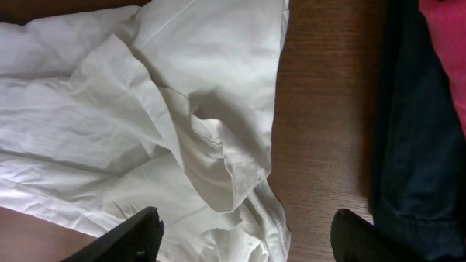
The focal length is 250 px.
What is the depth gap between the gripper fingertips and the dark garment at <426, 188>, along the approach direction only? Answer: ~4 cm.
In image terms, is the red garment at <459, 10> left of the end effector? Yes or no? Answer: No.
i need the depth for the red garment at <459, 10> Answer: ~9 cm.
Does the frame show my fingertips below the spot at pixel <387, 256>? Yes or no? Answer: No.
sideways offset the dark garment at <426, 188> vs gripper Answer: Right: 10 cm.
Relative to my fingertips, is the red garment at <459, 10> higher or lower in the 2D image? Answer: Higher.
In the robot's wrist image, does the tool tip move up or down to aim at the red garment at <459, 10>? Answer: Up.
